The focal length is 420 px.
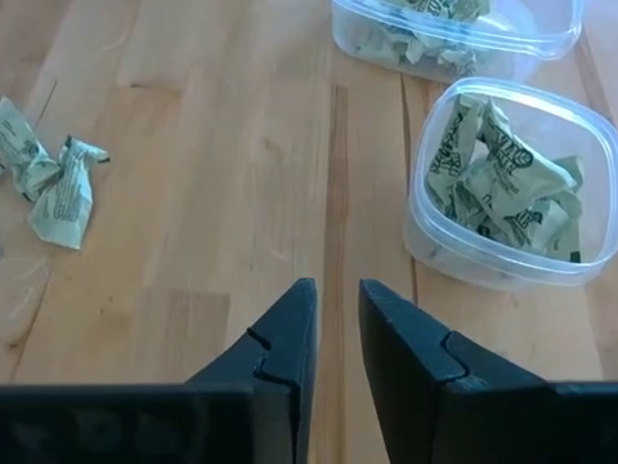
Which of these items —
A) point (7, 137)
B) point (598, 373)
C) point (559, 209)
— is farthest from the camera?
point (7, 137)

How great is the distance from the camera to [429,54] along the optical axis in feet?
0.787

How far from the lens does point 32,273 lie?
19.9 centimetres

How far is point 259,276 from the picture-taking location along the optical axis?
20.4 cm

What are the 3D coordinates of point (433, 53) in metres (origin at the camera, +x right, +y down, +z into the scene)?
(0.071, -0.102, 0.238)

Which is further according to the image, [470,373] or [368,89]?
[368,89]

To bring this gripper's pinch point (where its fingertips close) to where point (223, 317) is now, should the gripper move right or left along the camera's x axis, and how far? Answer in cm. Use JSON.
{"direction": "left", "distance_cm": 5.0}

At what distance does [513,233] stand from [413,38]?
0.416 feet

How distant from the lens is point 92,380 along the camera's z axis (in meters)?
0.181

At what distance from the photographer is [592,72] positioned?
0.896ft

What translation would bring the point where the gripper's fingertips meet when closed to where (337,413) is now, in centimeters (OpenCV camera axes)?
(0.2, 6.0, 7.1)

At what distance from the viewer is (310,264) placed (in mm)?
208

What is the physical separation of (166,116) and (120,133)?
27 millimetres

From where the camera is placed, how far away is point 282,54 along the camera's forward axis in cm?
26.6

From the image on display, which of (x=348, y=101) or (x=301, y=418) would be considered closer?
(x=301, y=418)

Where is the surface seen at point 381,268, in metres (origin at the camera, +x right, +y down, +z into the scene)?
(0.036, 0.018, 0.210)

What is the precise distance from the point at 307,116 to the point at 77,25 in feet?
0.536

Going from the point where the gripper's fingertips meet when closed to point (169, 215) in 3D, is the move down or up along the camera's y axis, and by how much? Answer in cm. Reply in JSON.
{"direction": "up", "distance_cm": 2.6}

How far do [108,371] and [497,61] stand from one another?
9.91 inches

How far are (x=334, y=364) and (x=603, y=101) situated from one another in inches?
9.33

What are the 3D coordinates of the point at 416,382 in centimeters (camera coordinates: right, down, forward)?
(1.8, 2.5, 7.1)

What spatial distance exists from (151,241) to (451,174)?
0.492ft

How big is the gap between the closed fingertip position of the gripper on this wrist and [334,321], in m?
0.091

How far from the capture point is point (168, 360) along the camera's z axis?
0.186m

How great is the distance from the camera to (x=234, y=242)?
0.211 meters

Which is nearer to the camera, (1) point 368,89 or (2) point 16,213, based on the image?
(2) point 16,213

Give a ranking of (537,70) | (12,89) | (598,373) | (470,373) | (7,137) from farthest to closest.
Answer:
(537,70), (12,89), (7,137), (598,373), (470,373)
